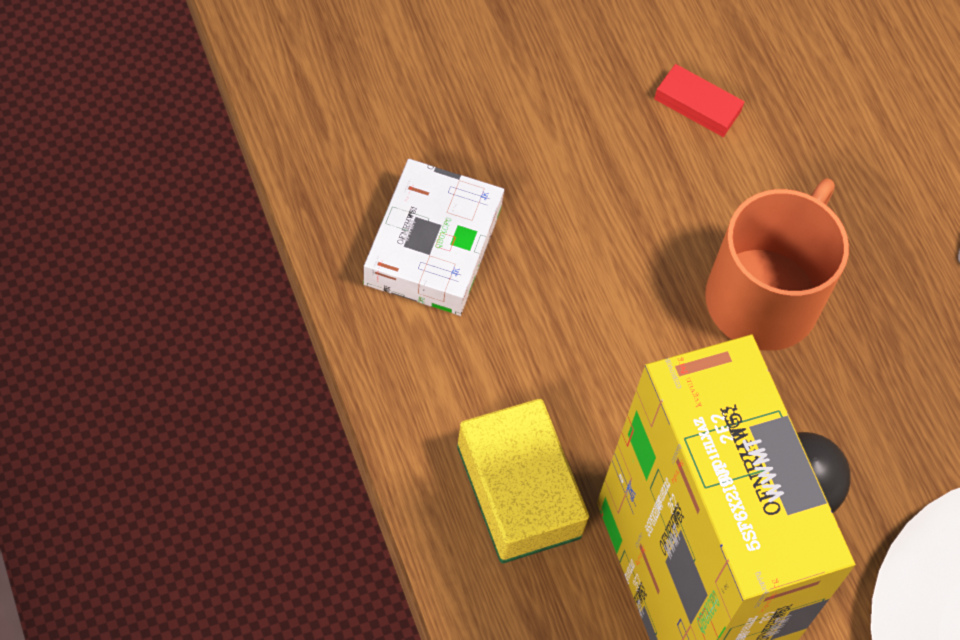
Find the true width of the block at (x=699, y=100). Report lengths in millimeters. 30
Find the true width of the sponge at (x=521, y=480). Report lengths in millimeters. 60
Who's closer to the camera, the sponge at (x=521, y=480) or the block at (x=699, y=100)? sponge
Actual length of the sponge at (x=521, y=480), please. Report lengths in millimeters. 91
